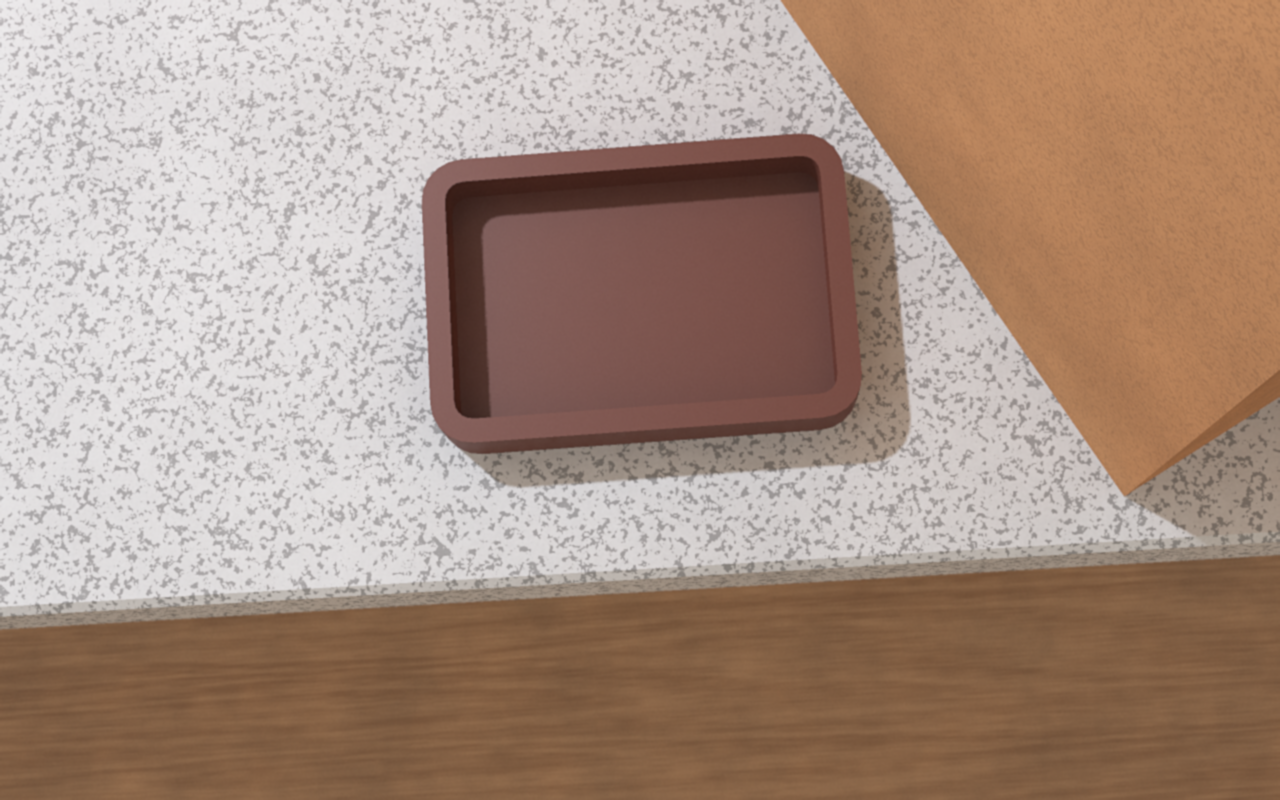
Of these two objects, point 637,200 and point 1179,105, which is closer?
point 1179,105

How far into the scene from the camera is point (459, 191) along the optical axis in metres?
0.447

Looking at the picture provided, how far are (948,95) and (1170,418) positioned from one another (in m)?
0.075

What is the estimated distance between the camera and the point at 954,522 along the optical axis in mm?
436

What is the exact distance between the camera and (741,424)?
1.406 ft

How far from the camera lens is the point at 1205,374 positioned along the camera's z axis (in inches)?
13.44

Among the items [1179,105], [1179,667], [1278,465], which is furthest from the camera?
[1179,667]

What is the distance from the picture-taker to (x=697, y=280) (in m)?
0.446

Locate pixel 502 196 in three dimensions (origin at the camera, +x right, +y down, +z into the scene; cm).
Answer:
(-3.1, -4.6, 45.2)

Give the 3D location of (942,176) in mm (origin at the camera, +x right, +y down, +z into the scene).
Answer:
(64, -47, 421)

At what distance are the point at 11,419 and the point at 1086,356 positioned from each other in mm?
237

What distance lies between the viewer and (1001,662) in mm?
1179

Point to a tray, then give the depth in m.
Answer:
(640,294), 0.446 m

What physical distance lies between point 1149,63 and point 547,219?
189mm

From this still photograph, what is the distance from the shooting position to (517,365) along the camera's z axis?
444mm

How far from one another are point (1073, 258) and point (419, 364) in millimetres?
152

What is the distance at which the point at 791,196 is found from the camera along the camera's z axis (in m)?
0.449

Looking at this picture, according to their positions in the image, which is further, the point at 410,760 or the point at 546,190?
the point at 410,760
